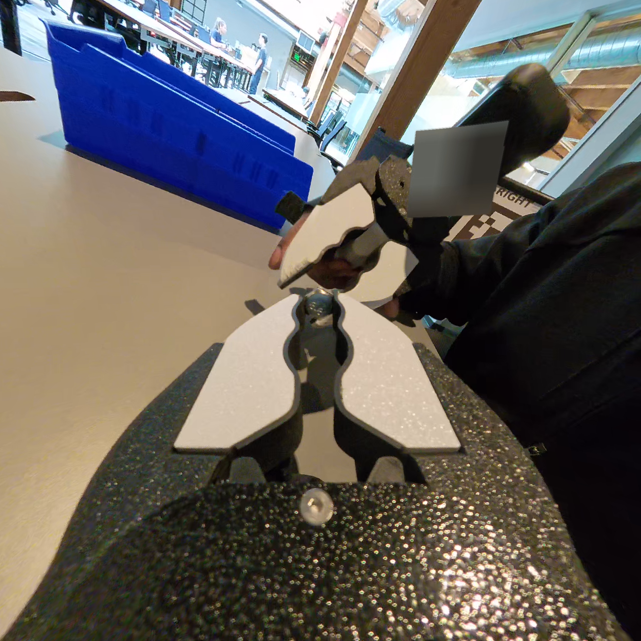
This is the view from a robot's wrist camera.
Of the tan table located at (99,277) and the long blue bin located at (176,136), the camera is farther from the long blue bin.
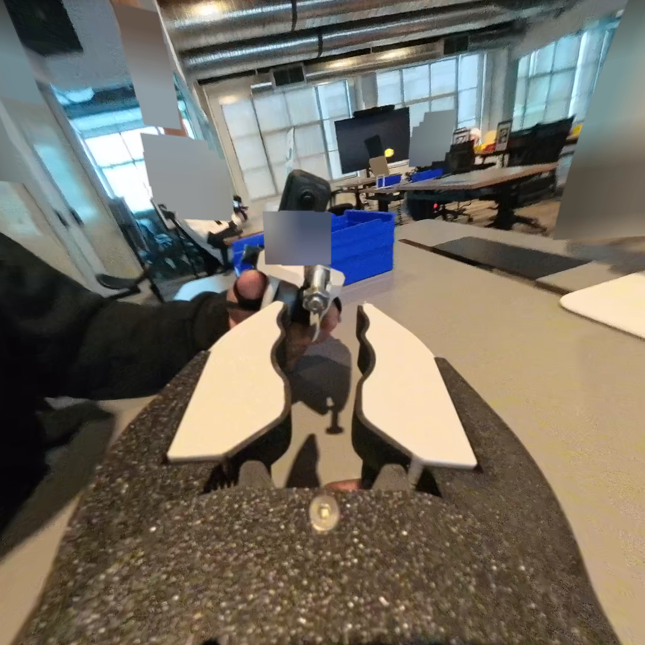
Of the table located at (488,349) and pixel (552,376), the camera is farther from the table located at (488,349).
